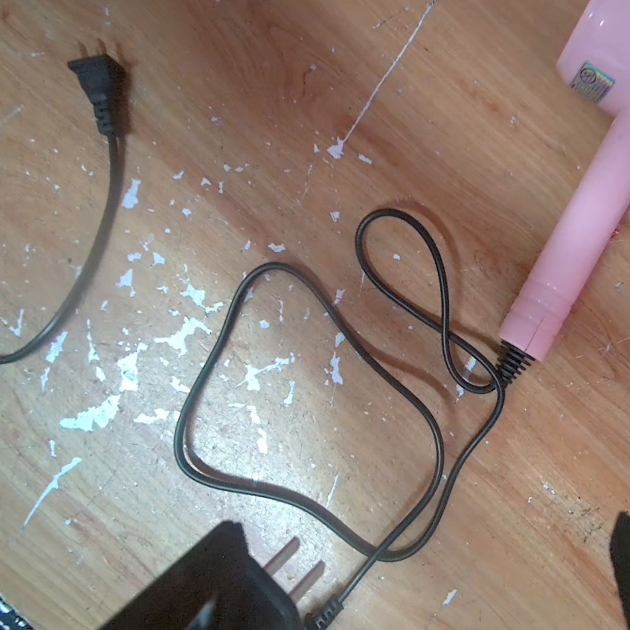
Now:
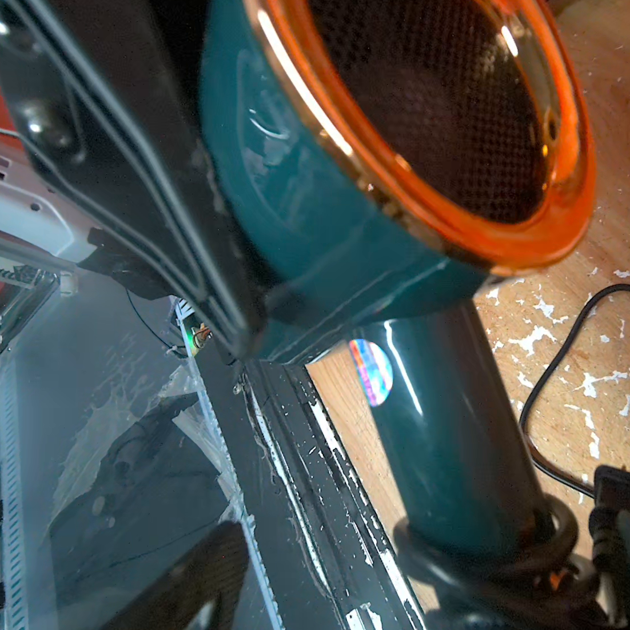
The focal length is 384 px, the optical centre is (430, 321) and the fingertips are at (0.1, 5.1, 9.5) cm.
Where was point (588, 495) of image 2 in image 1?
[260, 496]
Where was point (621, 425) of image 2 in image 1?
[287, 414]
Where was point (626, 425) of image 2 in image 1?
[291, 413]
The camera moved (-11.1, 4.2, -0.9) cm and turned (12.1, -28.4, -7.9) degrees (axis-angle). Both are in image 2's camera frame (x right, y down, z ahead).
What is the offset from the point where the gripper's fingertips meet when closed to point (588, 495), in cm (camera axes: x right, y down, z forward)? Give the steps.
In image 1: (260, 496)
Lens distortion: small
With the camera's turn undone = (260, 496) rotated by (-12.1, 28.4, 7.9) degrees = (425, 568)
Parallax in x = 425 - 588 = -163 px
Pixels from centre = 425 - 430 = -5 px
Depth = (focal length * move right - pixels from centre * move ahead) / parallax = (384 * (-11.1) - (-5) * (-0.9)) / (-163) = (-4262.4 - 4.5) / (-163) = -4266.9 / (-163) = 26.2 cm
Right of the camera ≈ 10.8 cm
Down from the camera ≈ 11.0 cm
Offset = (right, down, depth) - fingertips = (10.8, 11.0, 26.2) - (0.1, 5.1, 9.5) = (10.7, 5.9, 16.7) cm
Is that point where the fingertips would close? no
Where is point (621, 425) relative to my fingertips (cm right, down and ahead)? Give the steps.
In image 1: (287, 414)
Lens distortion: small
With the camera's turn undone = (287, 414) rotated by (-12.1, 28.4, 7.9) degrees = (464, 490)
Parallax in x = 464 - 621 = -157 px
Pixels from centre = 464 - 430 = 34 px
Depth = (focal length * move right - pixels from centre * move ahead) / parallax = (384 * (-11.1) - 34 * (-0.9)) / (-157) = (-4262.4 - (-30.6)) / (-157) = -4231.8 / (-157) = 27.0 cm
Right of the camera ≈ 13.4 cm
Down from the camera ≈ 6.8 cm
Offset = (right, down, depth) - fingertips = (13.4, 6.8, 27.0) - (0.1, 5.1, 9.5) = (13.3, 1.7, 17.5) cm
Is that point where the fingertips would close? no
